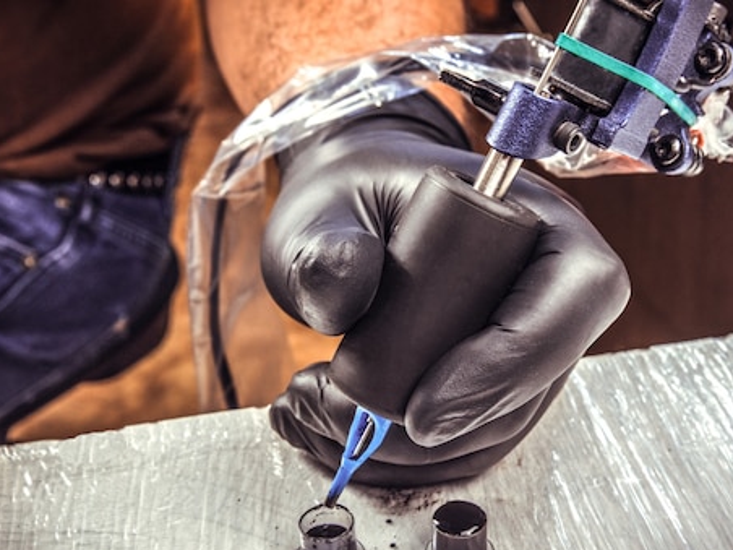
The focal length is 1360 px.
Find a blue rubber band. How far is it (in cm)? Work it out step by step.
Pixel: (628, 75)
Opposite edges: (558, 36), (696, 116)
Span in pixels = √((696 − 558)² + (116 − 36)²) = 160 px
Actual span ≈ 4.8 cm
Distance from the camera = focal length × actual span ÷ span in pixels = 1360 × 4.8 ÷ 160 = 40.8 cm
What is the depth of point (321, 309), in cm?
43.9
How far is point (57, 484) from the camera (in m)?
0.51
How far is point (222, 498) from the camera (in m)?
0.50
